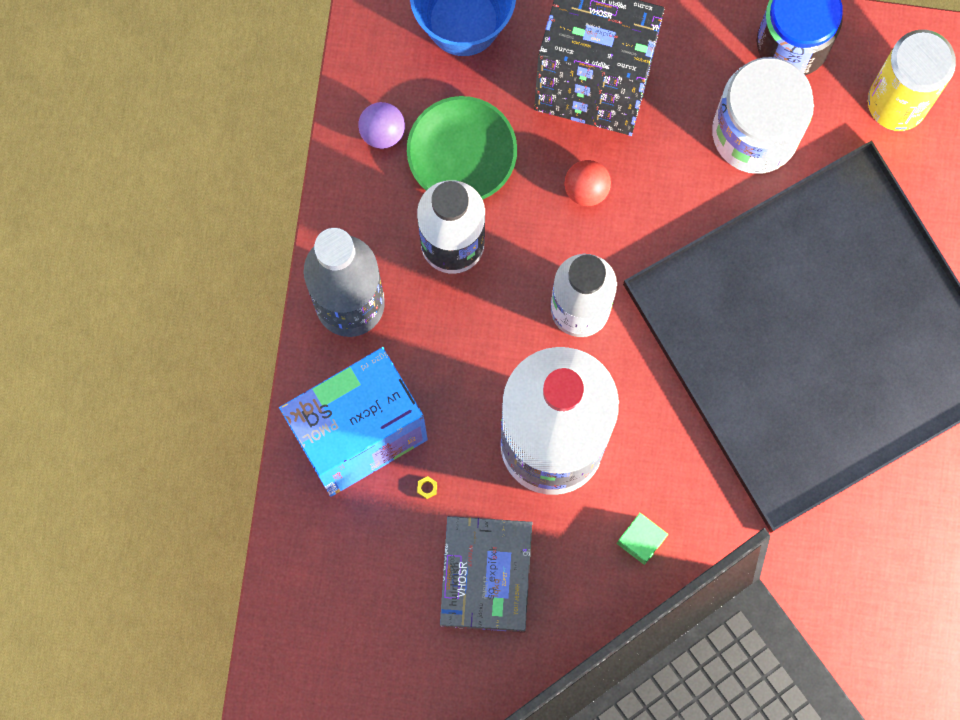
Query: Kindly provide the distance between the bowl located at (462, 145) and point (945, 246).
Result: 0.43 meters.
Query: dist point (360, 521) to the ball located at (381, 125)?
Result: 0.34 meters.
Query: What's the camera depth reading for the jar located at (800, 31)?
Result: 2.07 meters.
Query: Need depth of the ball located at (381, 125) from the camera.
Result: 2.12 meters.
Query: Depth reading at point (828, 86)?
Result: 2.16 meters.
Query: depth of the can located at (911, 79)
Result: 2.03 meters.
Query: the camera and the bowl located at (462, 145) more than 1 meter apart? Yes or no?
Result: Yes.
